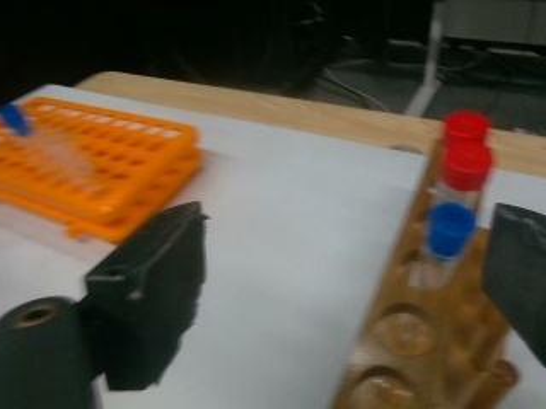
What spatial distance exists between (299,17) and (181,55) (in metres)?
0.57

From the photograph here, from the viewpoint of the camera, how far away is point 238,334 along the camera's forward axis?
24.7 centimetres

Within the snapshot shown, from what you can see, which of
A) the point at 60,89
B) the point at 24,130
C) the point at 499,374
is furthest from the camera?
the point at 60,89

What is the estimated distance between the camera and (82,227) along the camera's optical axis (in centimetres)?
32.0

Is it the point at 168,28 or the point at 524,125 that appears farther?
the point at 168,28

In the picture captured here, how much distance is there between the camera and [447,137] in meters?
0.16

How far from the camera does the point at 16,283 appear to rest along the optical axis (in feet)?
1.02

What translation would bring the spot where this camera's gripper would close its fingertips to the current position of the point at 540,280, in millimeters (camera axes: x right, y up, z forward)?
(34, -9, -42)

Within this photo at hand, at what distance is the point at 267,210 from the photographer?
1.074ft

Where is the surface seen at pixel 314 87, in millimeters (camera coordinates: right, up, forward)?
(209, 575, 1812)

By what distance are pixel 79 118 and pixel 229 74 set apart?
4.279 ft

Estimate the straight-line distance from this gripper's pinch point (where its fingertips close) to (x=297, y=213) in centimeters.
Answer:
20.8

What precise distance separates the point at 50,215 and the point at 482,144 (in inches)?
13.45

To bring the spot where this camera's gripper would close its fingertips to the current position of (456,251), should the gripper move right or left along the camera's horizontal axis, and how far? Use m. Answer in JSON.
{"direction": "right", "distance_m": 0.048}

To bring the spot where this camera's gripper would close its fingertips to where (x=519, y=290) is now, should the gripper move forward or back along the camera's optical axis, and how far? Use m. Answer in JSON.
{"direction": "back", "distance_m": 0.036}

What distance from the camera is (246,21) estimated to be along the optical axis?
1.45m

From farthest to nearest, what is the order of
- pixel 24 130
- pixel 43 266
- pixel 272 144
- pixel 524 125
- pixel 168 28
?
pixel 168 28 → pixel 524 125 → pixel 272 144 → pixel 43 266 → pixel 24 130

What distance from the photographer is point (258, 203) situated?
33.6cm

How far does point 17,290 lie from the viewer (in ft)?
1.01

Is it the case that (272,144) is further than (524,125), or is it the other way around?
(524,125)

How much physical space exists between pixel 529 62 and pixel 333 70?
0.95m

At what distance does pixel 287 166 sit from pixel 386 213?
11.4 centimetres

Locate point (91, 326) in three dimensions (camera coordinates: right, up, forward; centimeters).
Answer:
(-3.1, -2.1, 6.6)

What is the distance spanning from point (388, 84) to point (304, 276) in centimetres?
168.2

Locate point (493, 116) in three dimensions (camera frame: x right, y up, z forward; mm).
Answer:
(895, 357, 1421)

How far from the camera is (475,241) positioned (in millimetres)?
246

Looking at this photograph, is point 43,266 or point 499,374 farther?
point 43,266
